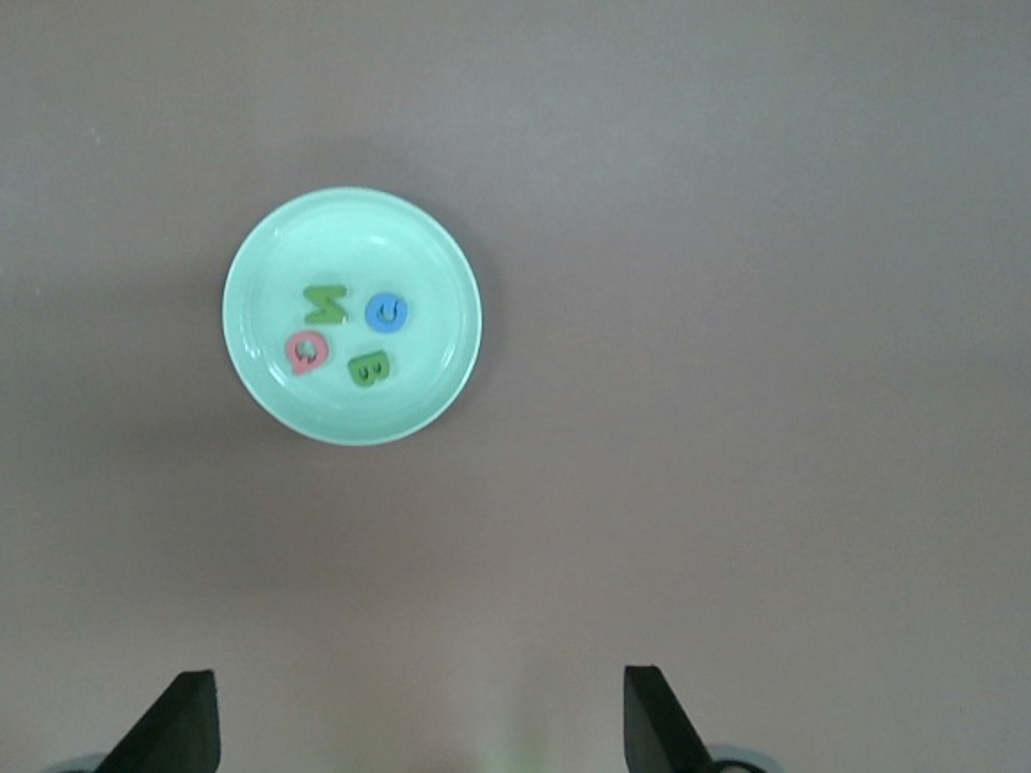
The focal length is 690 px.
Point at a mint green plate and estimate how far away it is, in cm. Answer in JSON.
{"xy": [352, 306], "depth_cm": 54.8}
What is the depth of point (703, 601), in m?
0.652
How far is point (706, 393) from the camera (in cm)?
58.6
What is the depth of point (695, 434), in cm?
59.8
